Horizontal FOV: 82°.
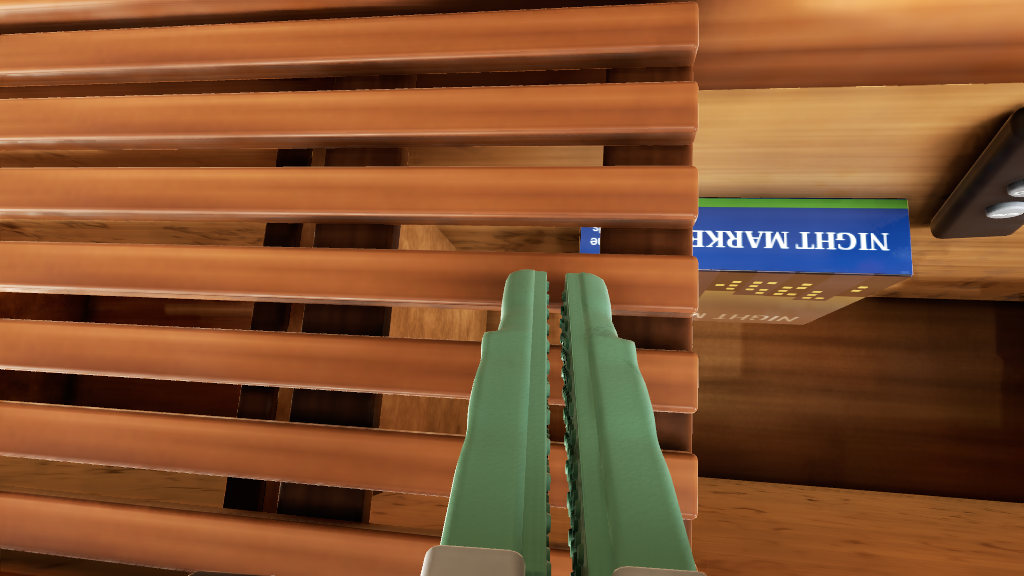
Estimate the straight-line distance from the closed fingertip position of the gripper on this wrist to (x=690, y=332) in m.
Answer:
0.048

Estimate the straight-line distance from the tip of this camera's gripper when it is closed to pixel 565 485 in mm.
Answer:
54

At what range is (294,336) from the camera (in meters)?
0.192

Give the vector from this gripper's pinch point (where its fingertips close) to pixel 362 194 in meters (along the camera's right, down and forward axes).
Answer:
(-0.063, -0.035, 0.031)

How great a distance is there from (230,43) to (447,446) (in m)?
0.170

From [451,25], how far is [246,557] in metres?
0.187

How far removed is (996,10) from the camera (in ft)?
0.648

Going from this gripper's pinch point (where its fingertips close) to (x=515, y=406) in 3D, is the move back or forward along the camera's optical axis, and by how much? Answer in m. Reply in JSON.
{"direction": "back", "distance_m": 0.064}

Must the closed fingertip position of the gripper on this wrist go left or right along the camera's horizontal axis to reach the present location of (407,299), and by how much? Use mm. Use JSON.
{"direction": "left", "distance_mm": 46}

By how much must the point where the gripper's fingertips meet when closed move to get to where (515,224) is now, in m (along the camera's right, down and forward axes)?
(-0.011, -0.024, 0.029)

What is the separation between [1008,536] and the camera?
37.2 centimetres

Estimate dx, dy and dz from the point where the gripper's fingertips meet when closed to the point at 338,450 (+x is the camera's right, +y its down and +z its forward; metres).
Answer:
(-0.066, 0.047, 0.014)

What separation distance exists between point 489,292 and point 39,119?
0.633 ft

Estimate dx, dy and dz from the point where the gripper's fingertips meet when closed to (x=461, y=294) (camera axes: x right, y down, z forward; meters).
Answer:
(-0.028, -0.001, 0.018)

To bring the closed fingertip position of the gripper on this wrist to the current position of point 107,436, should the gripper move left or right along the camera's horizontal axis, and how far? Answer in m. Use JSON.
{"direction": "left", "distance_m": 0.147}

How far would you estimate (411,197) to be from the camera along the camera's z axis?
19.5cm

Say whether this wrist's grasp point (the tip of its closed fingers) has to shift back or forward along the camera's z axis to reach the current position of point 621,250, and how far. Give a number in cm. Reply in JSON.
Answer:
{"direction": "forward", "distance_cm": 2.5}

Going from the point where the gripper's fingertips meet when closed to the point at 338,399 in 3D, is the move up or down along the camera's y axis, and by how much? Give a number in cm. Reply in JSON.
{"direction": "down", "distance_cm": 3.5}

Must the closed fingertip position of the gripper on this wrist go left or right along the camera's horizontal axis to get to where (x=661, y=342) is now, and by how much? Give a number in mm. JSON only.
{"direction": "right", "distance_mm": 35}

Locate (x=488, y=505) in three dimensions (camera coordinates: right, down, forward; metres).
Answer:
(-0.003, 0.031, 0.083)
